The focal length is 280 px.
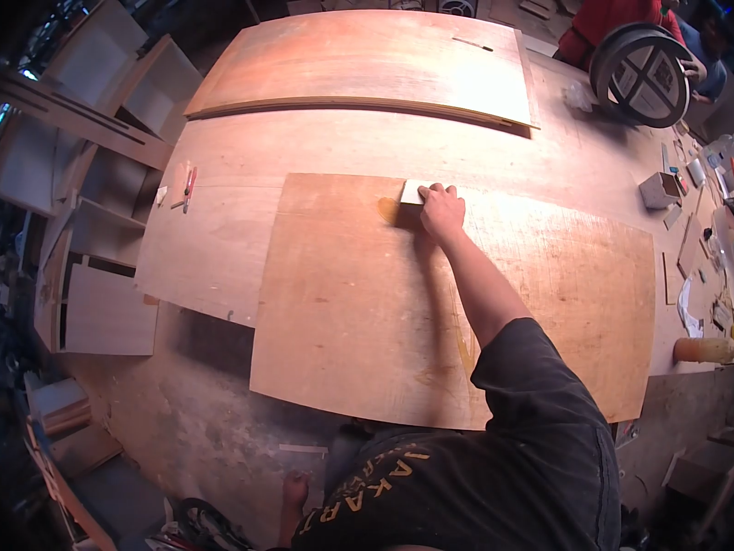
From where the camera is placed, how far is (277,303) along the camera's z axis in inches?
27.16

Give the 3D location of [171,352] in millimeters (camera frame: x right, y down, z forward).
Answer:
(-1380, 528, 1581)

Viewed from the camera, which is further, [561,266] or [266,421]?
[266,421]

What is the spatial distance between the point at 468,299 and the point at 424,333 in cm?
21.0

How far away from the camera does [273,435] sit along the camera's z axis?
143.5 cm

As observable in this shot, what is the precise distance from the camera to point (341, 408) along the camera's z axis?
63.3cm

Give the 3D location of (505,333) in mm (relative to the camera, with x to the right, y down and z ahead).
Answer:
(188, 79, 347)

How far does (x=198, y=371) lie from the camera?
154.4 cm

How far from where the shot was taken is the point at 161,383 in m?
1.552

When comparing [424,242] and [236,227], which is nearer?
[424,242]

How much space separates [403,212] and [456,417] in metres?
0.520

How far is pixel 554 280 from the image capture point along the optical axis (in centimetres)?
60.7

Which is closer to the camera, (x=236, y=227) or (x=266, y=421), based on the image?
(x=236, y=227)

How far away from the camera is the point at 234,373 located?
1525 millimetres

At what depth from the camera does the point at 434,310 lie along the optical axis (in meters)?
0.638

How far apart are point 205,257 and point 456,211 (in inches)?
27.89

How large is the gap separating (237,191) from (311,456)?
1.432 meters

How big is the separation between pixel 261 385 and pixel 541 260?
78.9 cm

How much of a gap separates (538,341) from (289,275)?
1.880ft

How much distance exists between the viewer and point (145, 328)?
159.4 cm

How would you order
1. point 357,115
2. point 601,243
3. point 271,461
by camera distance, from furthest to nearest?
1. point 271,461
2. point 357,115
3. point 601,243

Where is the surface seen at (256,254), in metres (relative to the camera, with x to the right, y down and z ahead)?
(-0.303, -0.059, 0.731)

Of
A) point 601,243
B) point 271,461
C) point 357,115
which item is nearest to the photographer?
point 601,243
